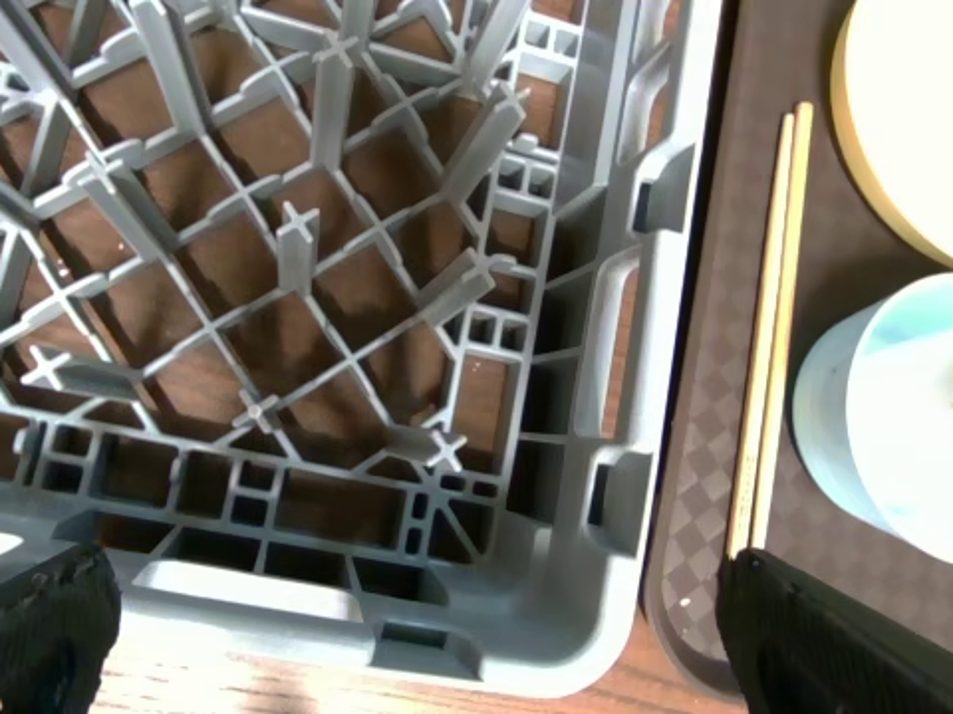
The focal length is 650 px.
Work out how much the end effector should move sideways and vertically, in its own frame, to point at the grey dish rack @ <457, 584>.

right by 1.7 centimeters and down by 10.0 centimeters

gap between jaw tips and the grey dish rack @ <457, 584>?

14.1 centimeters

